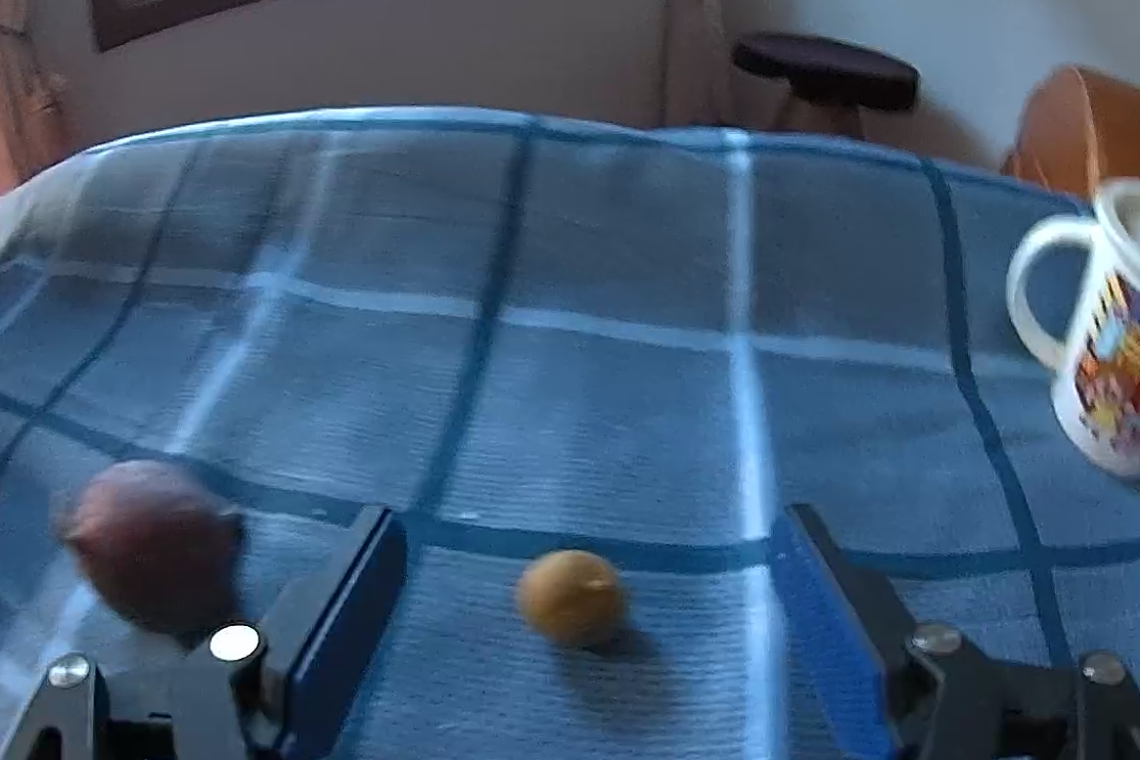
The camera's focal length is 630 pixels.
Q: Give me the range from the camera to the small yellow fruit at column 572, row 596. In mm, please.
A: Roughly 145 millimeters.
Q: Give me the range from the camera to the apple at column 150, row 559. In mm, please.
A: Roughly 125 millimeters.
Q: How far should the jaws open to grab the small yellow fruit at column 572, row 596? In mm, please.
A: I'd estimate 28 millimeters.
